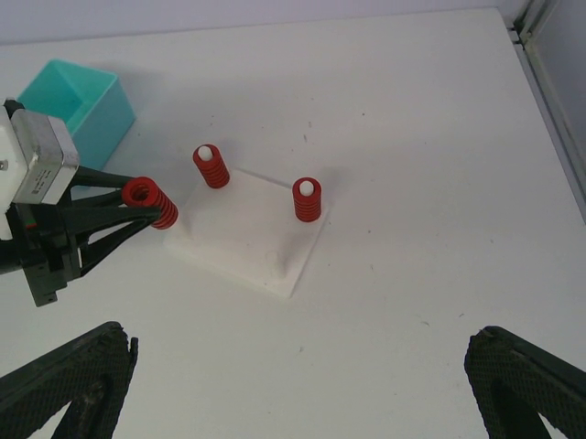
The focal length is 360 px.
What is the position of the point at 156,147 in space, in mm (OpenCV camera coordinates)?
(-190, -101, 491)

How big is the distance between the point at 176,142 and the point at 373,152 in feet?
0.877

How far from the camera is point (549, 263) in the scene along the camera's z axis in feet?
1.283

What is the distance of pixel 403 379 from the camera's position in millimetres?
349

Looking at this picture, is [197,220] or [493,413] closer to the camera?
[493,413]

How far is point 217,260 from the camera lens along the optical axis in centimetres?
40.8

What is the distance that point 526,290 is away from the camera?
38.0 cm

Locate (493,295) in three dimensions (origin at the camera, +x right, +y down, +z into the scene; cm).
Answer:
(21.3, 8.0, 37.9)

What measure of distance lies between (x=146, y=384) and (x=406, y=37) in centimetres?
59.3

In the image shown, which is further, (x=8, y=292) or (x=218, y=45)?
(x=218, y=45)

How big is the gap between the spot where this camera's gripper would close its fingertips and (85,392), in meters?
0.050

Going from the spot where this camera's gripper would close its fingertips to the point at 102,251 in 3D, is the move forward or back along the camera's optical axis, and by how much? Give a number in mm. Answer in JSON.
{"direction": "forward", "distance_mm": 192}

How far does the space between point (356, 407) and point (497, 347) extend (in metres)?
0.301

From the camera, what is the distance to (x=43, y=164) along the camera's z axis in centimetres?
18.9

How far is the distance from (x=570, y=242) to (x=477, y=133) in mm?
173

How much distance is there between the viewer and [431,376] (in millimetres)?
349

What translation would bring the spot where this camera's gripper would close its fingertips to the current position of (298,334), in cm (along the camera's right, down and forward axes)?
(0.3, 8.6, 27.8)

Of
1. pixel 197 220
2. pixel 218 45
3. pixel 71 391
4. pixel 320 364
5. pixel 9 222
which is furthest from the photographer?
pixel 218 45

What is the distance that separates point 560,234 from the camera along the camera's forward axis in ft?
1.328

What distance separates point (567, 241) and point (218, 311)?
399mm

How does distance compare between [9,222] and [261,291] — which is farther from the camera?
[261,291]

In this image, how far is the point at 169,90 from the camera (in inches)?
21.12

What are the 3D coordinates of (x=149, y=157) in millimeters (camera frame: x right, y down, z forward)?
(-196, -86, 484)

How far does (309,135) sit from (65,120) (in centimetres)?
35.2

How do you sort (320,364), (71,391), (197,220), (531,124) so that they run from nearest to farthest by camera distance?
(71,391), (320,364), (197,220), (531,124)

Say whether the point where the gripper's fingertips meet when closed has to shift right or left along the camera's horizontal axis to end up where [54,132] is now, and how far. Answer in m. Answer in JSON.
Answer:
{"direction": "left", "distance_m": 0.139}

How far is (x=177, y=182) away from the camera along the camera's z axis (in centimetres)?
46.4
